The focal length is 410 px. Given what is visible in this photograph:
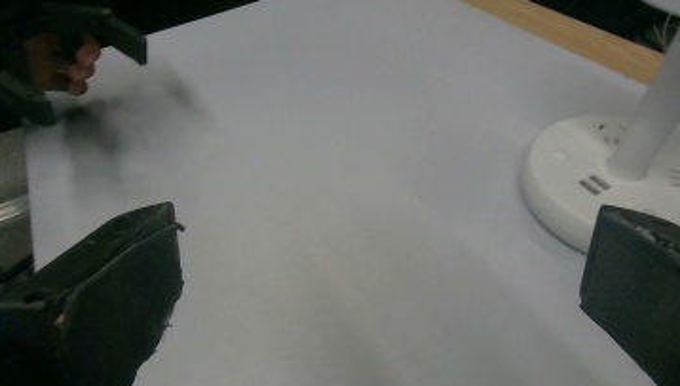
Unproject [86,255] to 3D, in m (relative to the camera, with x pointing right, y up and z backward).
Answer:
(-0.041, -0.010, -0.066)

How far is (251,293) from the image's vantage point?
0.258 meters

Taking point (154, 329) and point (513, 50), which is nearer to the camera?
point (154, 329)

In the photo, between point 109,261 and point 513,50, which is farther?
point 513,50

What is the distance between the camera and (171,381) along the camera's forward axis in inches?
8.85

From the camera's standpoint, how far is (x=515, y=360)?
219 mm

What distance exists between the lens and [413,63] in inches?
16.62

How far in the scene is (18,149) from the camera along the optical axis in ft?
4.590

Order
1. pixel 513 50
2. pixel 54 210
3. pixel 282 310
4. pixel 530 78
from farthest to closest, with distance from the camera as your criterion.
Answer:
pixel 513 50 → pixel 530 78 → pixel 54 210 → pixel 282 310

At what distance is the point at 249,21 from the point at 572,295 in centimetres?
45.8

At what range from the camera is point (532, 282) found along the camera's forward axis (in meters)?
0.248

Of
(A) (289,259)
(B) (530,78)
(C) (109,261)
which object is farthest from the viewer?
(B) (530,78)

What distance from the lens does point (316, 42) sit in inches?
18.29

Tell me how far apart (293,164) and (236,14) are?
0.299 metres

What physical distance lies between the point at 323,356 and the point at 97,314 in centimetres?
18.4

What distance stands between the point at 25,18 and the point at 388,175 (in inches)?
11.68

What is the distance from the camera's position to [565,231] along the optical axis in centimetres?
25.1

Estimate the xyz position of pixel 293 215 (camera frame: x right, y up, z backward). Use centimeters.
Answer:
(-3.3, -1.6, -29.8)

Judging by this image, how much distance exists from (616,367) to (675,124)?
0.444 feet

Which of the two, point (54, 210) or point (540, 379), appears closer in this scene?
point (540, 379)

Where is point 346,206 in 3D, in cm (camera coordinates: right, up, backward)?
(0.5, -1.0, -30.0)

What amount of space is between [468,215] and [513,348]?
0.093m

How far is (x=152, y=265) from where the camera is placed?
77 mm
